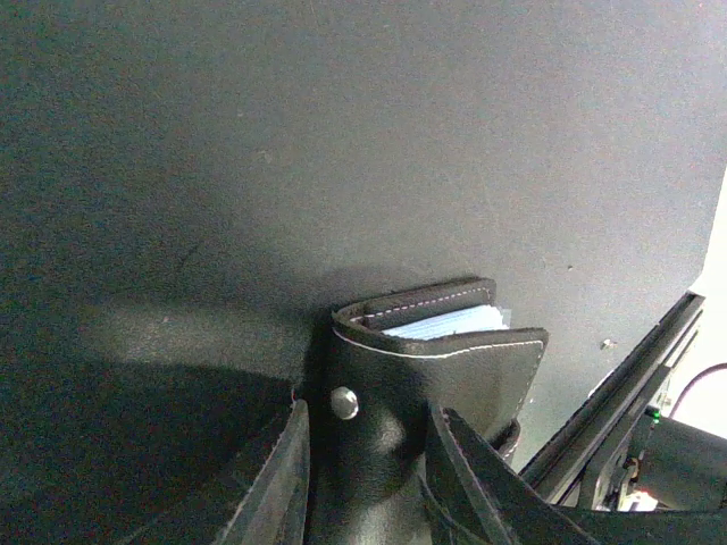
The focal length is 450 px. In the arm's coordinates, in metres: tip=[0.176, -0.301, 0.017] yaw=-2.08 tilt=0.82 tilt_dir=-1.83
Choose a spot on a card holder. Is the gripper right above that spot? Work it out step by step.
Card holder: at (443, 368)
Going straight down, the gripper lands at: (367, 429)
Offset right in the picture: about 0.011 m
Offset up in the picture: about 0.014 m
Picture right, in the arm's axes = (cos(yaw), sin(yaw)) = (cos(-2.08), sin(-2.08)) = (-0.487, -0.873)
Picture up, in the arm's axes = (-sin(yaw), cos(yaw)) = (0.873, -0.487)
Move = offset right * picture right + offset up * picture up = 0.011 * (-0.487, -0.873) + 0.014 * (0.873, -0.487) = (0.007, -0.016) m
Goal = tip + move = (0.176, -0.301) + (0.007, -0.016) = (0.183, -0.317) m
Length of the move = sqrt(0.007^2 + (-0.016)^2) = 0.017 m
Lined up (within 0.02 m)? 0.017 < 0.02, so yes
